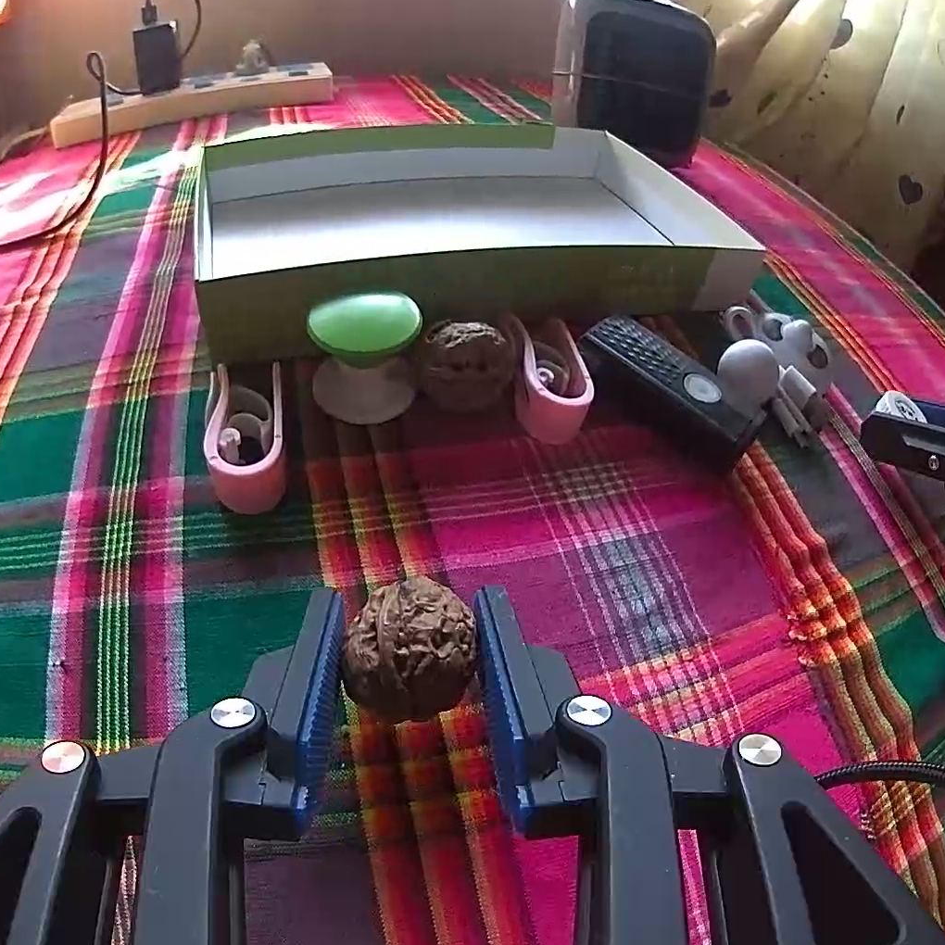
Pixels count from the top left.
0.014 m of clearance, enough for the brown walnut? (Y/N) N
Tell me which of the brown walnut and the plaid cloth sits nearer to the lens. brown walnut
